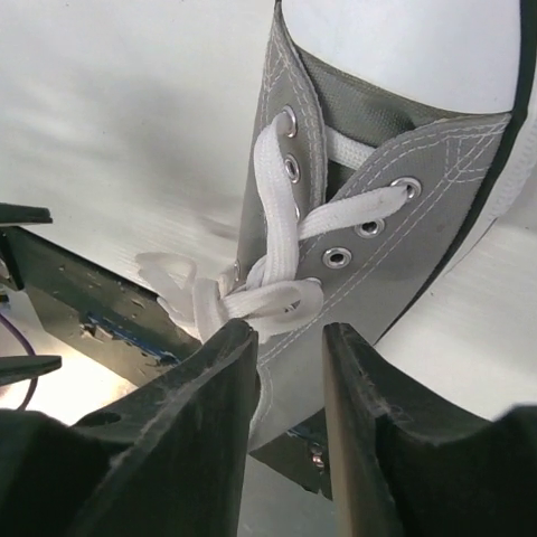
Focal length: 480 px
How far does the hand have to reach forward to get level with the shoe at (387, 176)?
-> 2.6 cm
For the shoe at (387, 176), what's the left/right correction for the gripper?
(A) right: 2.8 cm (B) left: 2.8 cm
-> A
